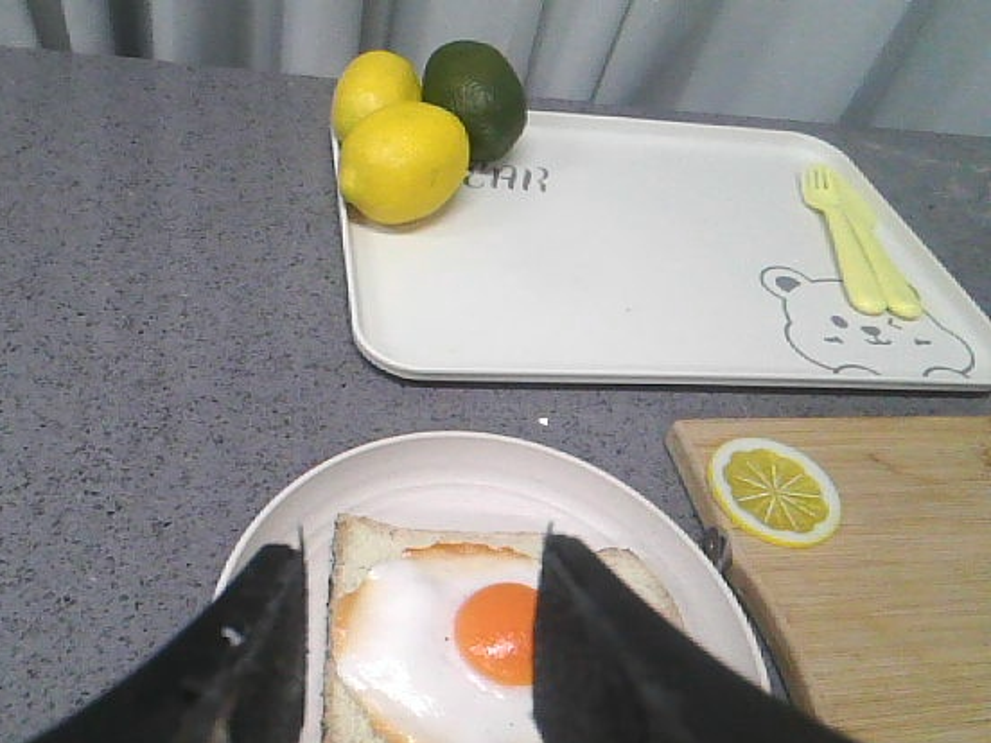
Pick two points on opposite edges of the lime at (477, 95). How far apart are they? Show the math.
Actual size ≈ 7.5 cm
Edge pixels: (440, 46), (513, 142)
Size in the image = √((513 - 440)² + (142 - 46)²) = 121 px
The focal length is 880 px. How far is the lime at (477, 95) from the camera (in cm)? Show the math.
Depth = focal length · actual size / size in the image = 880 · 7.5 / 121 = 54.5 cm
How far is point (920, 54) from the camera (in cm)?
76.2
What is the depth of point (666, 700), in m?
0.077
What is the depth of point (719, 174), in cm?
61.5
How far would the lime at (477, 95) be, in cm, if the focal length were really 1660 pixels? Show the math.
Depth = focal length · actual size / size in the image = 1660 · 7.5 / 121 = 102.9 cm
